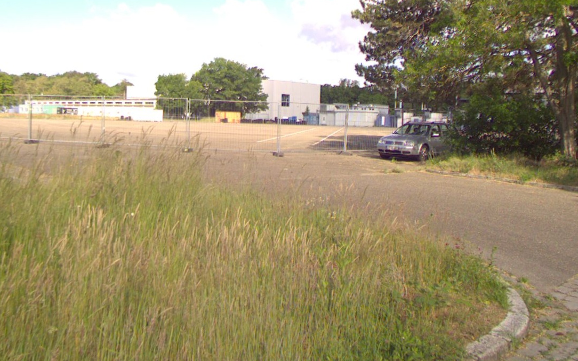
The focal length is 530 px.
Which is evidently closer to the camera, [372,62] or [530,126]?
[530,126]

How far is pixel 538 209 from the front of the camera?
9949 mm

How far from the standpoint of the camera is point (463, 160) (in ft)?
55.3

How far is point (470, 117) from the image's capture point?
1823 cm

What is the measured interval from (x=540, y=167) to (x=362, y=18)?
11891 mm

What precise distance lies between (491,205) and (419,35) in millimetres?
15097

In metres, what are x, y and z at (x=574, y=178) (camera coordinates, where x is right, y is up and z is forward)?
(7.00, 0.10, 14.27)

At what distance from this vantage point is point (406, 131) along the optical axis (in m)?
20.6

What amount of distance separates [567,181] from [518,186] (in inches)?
65.5

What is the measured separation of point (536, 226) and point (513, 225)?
1.13 ft

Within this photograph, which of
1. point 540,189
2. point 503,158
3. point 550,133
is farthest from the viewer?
point 550,133

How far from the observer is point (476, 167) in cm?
1624

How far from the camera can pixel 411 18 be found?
921 inches

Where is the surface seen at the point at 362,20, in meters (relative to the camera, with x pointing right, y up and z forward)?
(3.45, 7.34, 25.27)

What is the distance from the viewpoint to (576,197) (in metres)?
11.9

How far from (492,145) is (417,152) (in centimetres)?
247

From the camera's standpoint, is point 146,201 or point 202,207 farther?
point 202,207

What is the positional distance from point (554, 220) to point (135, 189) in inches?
266

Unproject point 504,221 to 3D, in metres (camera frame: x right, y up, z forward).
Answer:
(3.20, -0.56, 8.54)

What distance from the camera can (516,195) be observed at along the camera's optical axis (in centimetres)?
1150

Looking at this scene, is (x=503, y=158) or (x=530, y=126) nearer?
(x=503, y=158)

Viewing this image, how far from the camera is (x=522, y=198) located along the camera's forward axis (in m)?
11.2

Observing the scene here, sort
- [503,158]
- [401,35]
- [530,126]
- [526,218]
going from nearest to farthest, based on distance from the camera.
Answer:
[526,218]
[503,158]
[530,126]
[401,35]
